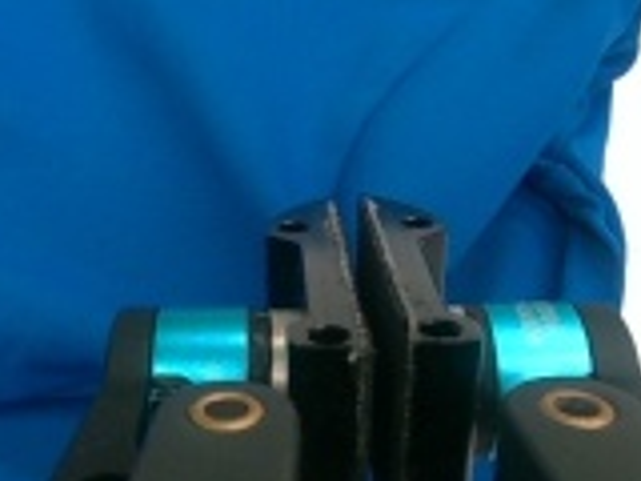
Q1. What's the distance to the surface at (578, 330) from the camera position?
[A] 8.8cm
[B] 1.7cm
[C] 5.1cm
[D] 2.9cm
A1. A

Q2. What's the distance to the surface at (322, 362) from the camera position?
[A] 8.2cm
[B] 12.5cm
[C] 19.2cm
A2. A

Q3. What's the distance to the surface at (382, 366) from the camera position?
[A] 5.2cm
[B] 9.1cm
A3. B

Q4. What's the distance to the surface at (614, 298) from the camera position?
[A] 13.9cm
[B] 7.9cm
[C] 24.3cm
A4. A

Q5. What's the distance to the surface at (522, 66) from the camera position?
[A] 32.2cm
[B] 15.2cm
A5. B

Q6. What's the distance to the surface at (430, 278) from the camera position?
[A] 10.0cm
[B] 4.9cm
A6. A

